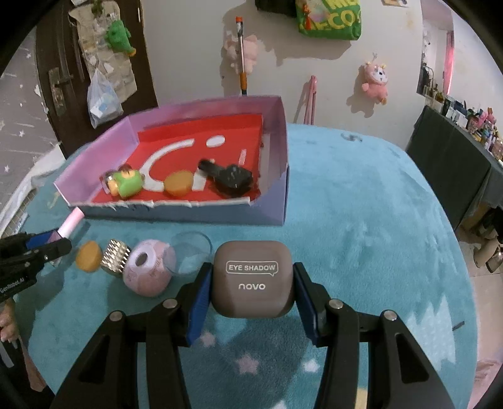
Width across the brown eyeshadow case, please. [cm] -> 5 cm
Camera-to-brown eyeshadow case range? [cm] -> 10 cm
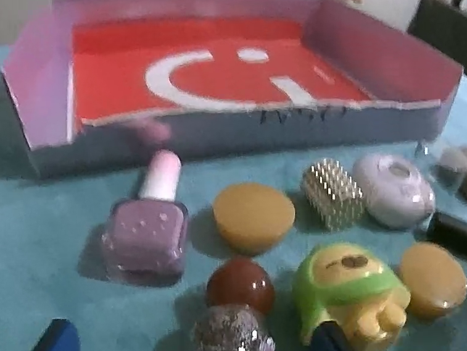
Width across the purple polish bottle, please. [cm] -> 3 cm
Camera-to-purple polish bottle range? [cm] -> 16 cm
